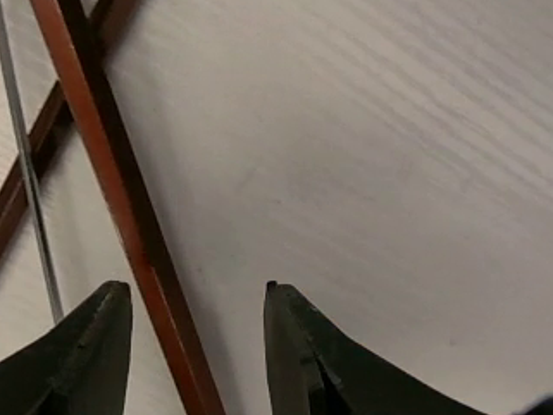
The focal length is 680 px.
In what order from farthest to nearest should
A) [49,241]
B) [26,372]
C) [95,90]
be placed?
1. [49,241]
2. [95,90]
3. [26,372]

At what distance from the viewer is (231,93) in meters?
0.161

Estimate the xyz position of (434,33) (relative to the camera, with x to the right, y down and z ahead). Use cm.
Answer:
(3.6, -4.0, 16.1)

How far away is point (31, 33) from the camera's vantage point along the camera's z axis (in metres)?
0.153

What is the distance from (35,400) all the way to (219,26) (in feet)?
0.334

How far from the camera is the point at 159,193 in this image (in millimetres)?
168

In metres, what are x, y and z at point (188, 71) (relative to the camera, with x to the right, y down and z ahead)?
(-0.021, -0.032, 0.159)

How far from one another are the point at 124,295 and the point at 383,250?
2.75 inches

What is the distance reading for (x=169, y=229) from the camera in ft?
0.561

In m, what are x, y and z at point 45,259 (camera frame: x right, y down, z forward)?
(-0.060, 0.013, 0.170)

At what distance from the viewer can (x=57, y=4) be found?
0.453ft

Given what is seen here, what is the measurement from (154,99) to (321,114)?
0.132 ft

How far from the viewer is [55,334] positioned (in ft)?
0.351

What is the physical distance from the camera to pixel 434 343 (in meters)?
0.187

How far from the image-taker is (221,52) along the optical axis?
15.8cm

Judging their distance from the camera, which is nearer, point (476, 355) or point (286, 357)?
point (286, 357)

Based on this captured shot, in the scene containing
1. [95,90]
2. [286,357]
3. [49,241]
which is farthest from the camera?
[49,241]

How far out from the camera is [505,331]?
0.616 ft

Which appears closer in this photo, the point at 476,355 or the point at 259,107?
the point at 259,107

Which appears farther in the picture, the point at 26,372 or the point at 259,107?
the point at 259,107

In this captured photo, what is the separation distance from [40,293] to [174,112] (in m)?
0.061

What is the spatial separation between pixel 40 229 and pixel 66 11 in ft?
0.187

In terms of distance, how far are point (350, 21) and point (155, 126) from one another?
2.03 inches
